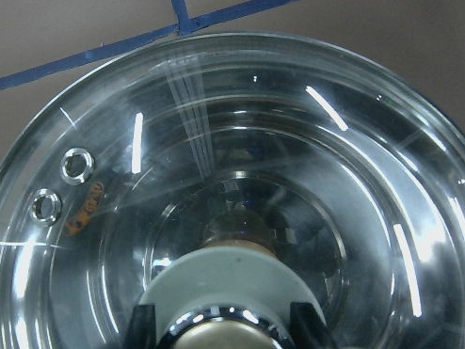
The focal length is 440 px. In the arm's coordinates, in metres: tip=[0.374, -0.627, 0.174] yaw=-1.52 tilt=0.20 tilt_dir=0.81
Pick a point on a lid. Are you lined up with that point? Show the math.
Lid: at (230, 151)
Spot straight below the gripper: (222, 330)
Error right in the image ~ 0.001 m
Error up in the image ~ 0.073 m
Image right, in the arm's axes = (cos(yaw), sin(yaw)) = (cos(-1.52), sin(-1.52)) = (0.051, -0.999)
Image up, in the arm's axes = (-sin(yaw), cos(yaw)) = (0.999, 0.051)
Move = error right * image right + error up * image up = 0.001 * (0.051, -0.999) + 0.073 * (0.999, 0.051) = (0.073, 0.003) m
Goal = tip + move = (0.374, -0.627) + (0.073, 0.003) = (0.447, -0.624) m
Length of the move = sqrt(0.073**2 + 0.003**2) = 0.073 m
Lined up (within 0.02 m)? 0.073 >= 0.02, so no
